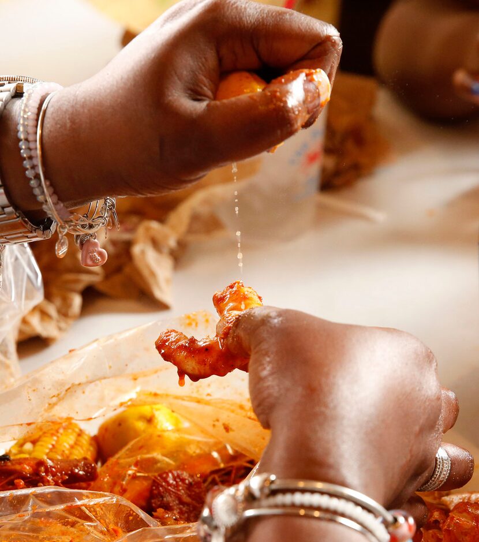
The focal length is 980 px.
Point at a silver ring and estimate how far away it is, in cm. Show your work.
Position in the image: (438, 471)
Endpoints: (430, 490), (446, 452)
Apparent size = √((446 - 430)² + (490 - 452)²) = 41 px
Real size ≈ 1.9 cm
Depth = focal length · real size / apparent size = 980 · 1.9 / 41 = 45.4 cm
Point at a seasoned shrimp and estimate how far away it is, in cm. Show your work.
Position in the image: (210, 347)
Endpoints: (178, 375), (253, 290)
Apparent size = √((253 - 178)² + (375 - 290)²) = 113 px
Real size ≈ 5.2 cm
Depth = focal length · real size / apparent size = 980 · 5.2 / 113 = 45.1 cm
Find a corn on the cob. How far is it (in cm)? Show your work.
Position in the image: (55, 443)
Endpoints: (11, 447), (96, 442)
Apparent size = √((96 - 11)² + (447 - 442)²) = 85 px
Real size ≈ 4.8 cm
Depth = focal length · real size / apparent size = 980 · 4.8 / 85 = 55.3 cm
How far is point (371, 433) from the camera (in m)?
0.385
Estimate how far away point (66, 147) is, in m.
0.424
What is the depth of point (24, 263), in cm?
63.2
